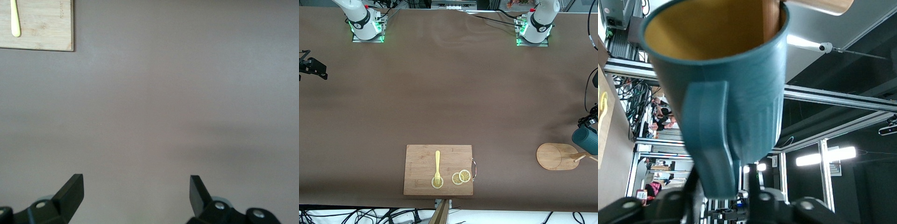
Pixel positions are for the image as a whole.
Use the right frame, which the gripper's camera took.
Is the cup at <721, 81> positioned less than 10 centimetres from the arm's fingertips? Yep.
